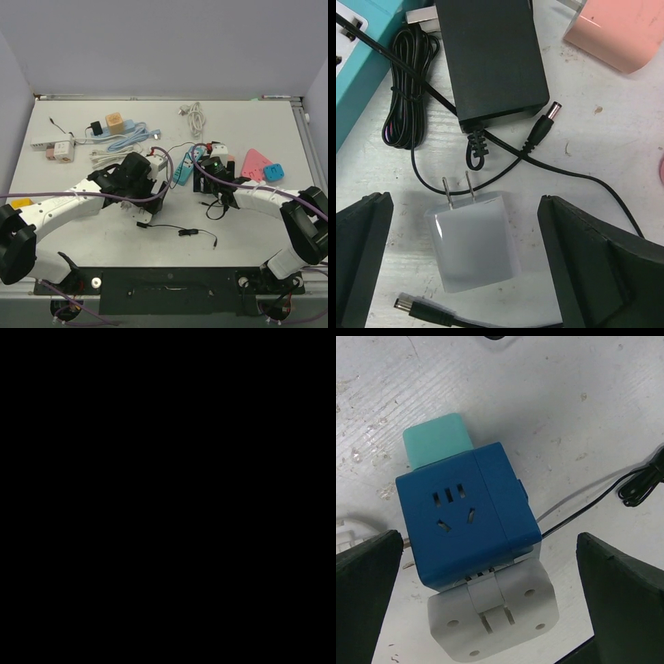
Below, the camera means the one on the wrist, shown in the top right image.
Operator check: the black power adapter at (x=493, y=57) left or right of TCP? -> right
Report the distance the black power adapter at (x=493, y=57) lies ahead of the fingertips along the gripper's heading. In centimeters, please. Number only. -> 4.2
